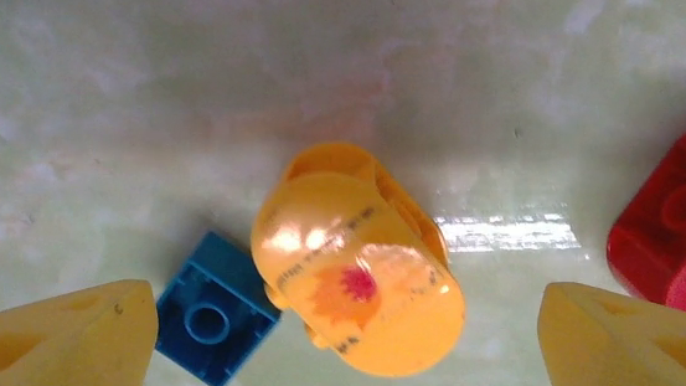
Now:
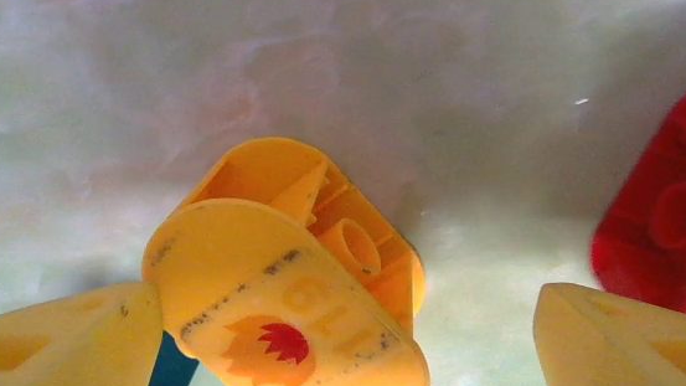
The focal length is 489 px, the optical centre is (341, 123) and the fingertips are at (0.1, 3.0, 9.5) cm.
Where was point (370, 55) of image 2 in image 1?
[480, 65]
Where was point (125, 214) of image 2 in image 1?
[251, 162]
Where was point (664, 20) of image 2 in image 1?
[683, 76]
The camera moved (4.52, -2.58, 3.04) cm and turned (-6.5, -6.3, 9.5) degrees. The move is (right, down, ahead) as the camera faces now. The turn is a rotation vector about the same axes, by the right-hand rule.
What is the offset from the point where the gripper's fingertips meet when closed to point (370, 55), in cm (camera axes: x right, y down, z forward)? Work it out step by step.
Match in image 1: (480, 65)
Lens distortion: small
With the camera's turn undone = (480, 65) rotated by (6.5, 6.3, -9.5) degrees = (527, -24)
Disparity in x = 527 - 370 = 157 px
Pixels from centre = 527 - 341 = 186 px
Depth = (focal length · move right - pixels from centre · move ahead) / disparity = (489 · 4.52 - 186 · 3.04) / 157 = (2210.28 - 565.44) / 157 = 1644.84 / 157 = 10.5 cm
Right of the camera = (x - centre x) · depth / focal length = (370 - 341) · 10.5 / 489 = 0.6 cm
Down from the camera = (y - centre y) · depth / focal length = (55 - 123) · 10.5 / 489 = -1.5 cm
Offset = (right, down, depth) - fingertips = (0.6, -1.5, 10.5) - (0.1, 3.0, 9.5) = (0.5, -4.5, 1.0) cm
If I closed now, would that point be between the fingertips? no
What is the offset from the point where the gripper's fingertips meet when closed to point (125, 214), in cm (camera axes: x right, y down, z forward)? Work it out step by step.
Match in image 1: (251, 162)
Lens distortion: small
With the camera's turn undone = (251, 162) rotated by (6.5, 6.3, -9.5) degrees = (309, 116)
Disparity in x = 309 - 125 = 184 px
Pixels from centre = 309 - 341 = -32 px
Depth = (focal length · move right - pixels from centre · move ahead) / disparity = (489 · 4.52 - (-32) · 3.04) / 184 = (2210.28 - (-97.28)) / 184 = 2307.56 / 184 = 12.5 cm
Right of the camera = (x - centre x) · depth / focal length = (125 - 341) · 12.5 / 489 = -5.5 cm
Down from the camera = (y - centre y) · depth / focal length = (214 - 123) · 12.5 / 489 = 2.3 cm
Offset = (right, down, depth) - fingertips = (-5.5, 2.3, 12.5) - (0.1, 3.0, 9.5) = (-5.6, -0.7, 3.0) cm
If I closed now, would that point be between the fingertips? no
